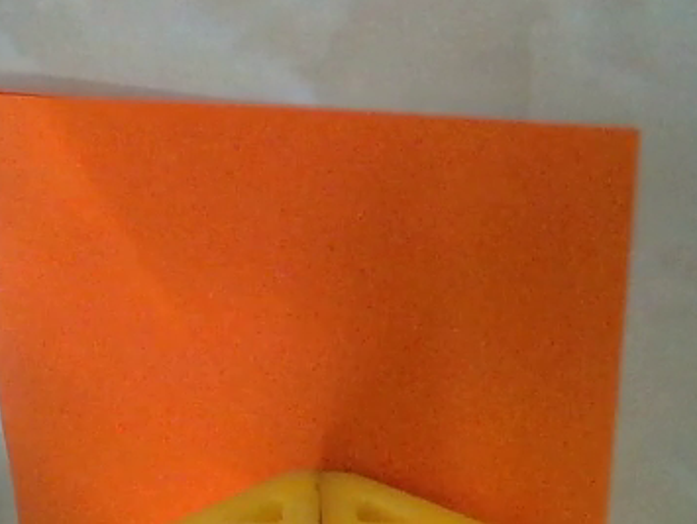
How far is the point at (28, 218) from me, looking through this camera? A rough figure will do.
11 centimetres
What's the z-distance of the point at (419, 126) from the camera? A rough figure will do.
7 centimetres
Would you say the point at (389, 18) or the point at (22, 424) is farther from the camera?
the point at (22, 424)
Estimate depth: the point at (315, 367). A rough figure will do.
9 centimetres
